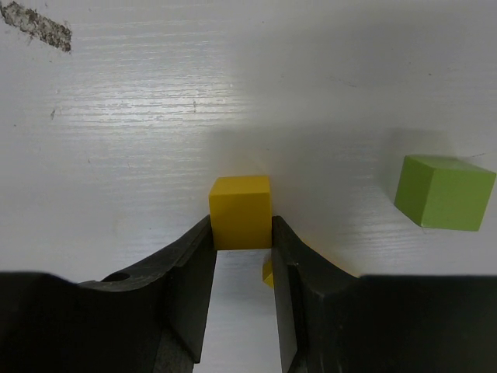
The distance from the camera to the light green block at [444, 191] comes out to 117 millimetres.
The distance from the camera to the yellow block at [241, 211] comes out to 123 millimetres.
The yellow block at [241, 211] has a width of 25 millimetres.
